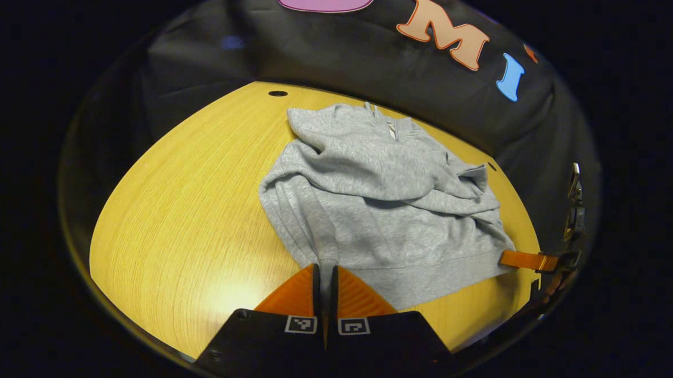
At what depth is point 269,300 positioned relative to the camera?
8.1cm

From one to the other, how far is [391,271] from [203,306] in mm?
175

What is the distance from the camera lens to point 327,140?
20.3 centimetres

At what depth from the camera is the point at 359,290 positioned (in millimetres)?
99

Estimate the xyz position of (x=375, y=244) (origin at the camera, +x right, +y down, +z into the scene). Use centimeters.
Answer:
(3.7, 6.0, 16.2)

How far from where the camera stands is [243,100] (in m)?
0.345

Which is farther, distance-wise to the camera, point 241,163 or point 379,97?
point 379,97

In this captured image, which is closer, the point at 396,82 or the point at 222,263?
the point at 222,263

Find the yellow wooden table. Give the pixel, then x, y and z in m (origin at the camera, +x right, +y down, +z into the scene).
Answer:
(193, 214), at (-0.148, 0.029, 0.145)

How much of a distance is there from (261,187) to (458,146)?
2.025 feet

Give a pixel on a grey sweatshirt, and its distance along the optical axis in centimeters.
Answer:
(380, 202), 20.6 centimeters

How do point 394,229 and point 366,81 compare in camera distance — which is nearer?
point 394,229

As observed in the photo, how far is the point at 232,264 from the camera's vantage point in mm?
127

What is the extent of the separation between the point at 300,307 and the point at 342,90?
0.593 m

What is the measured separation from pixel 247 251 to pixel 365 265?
0.108 m

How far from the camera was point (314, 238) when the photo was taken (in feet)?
0.504

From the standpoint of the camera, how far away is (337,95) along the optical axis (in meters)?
0.490

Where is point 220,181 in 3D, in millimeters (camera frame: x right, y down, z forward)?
(-137, -11, 183)

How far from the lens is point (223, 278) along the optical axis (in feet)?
0.378
